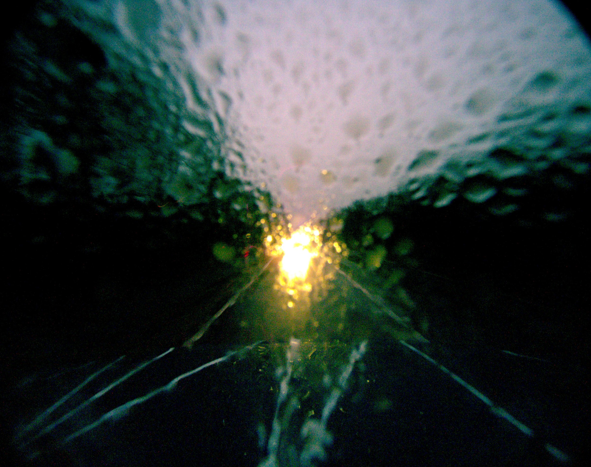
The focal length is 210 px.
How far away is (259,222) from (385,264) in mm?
46058

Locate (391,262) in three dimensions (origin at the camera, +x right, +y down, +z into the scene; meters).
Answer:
(5.65, 1.57, 12.37)

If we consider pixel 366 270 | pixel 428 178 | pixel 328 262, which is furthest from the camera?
pixel 428 178

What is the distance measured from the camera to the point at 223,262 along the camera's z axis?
14702 mm

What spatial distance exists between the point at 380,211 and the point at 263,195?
1266 inches

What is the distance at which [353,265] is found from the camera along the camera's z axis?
10.8 metres

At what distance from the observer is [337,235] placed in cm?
6249

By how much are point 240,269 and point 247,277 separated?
237 cm

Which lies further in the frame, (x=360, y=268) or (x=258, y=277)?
(x=360, y=268)

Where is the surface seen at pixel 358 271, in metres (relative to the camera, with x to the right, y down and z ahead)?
(2.67, 1.54, 9.00)

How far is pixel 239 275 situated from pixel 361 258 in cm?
809

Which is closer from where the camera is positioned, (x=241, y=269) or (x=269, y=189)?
(x=241, y=269)

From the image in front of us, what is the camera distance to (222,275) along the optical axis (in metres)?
9.43

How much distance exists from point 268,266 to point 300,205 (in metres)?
8.93

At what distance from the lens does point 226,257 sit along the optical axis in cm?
1838

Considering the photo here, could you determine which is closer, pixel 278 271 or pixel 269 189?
pixel 278 271

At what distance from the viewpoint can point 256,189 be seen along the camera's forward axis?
5290 centimetres

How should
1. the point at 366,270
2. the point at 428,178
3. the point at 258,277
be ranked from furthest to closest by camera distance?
1. the point at 428,178
2. the point at 366,270
3. the point at 258,277

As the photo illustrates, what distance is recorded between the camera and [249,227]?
1866 inches

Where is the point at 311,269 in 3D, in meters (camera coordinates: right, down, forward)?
(0.69, 1.58, 9.63)

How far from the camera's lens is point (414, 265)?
33.7 feet

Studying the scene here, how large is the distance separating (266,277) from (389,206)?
27.0 m

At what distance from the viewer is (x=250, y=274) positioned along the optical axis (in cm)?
921
